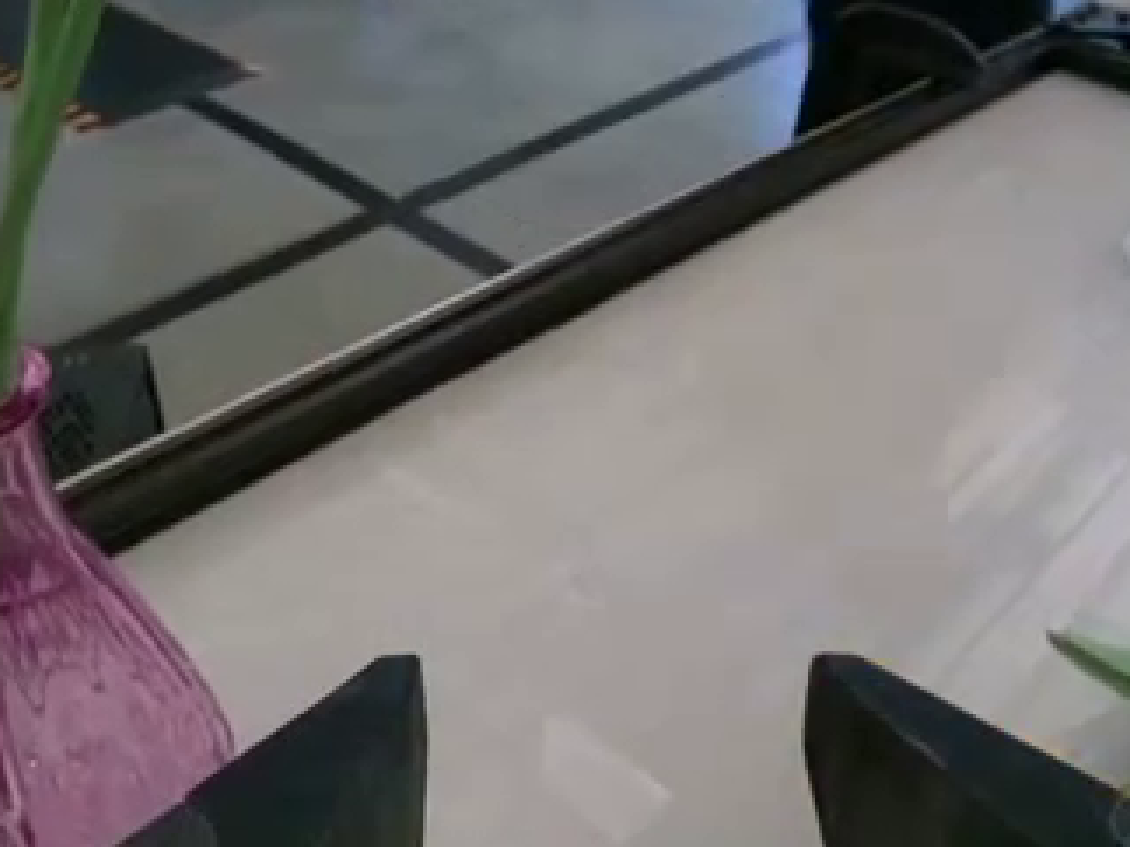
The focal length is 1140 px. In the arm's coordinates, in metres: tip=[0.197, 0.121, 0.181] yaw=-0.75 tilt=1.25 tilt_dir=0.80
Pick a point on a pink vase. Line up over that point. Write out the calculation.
Pink vase: pixel (40, 663)
Going straight down, the gripper lands: below the image
Gap right in the image ≈ -0.108 m
Gap up in the image ≈ 0.098 m
Image right, in the arm's axes = (cos(yaw), sin(yaw)) = (cos(-0.75), sin(-0.75)) = (0.732, -0.682)
Image up, in the arm's axes = (-sin(yaw), cos(yaw)) = (0.682, 0.732)
Move = gap right * image right + gap up * image up = -0.108 * (0.732, -0.682) + 0.098 * (0.682, 0.732) = (-0.012, 0.145) m
Goal = tip + move = (0.197, 0.121) + (-0.012, 0.145) = (0.185, 0.266) m
Length of the move = sqrt((-0.012)^2 + 0.145^2) = 0.145 m
Lined up before moving (within 0.02 m)? 0.145 >= 0.02, so no
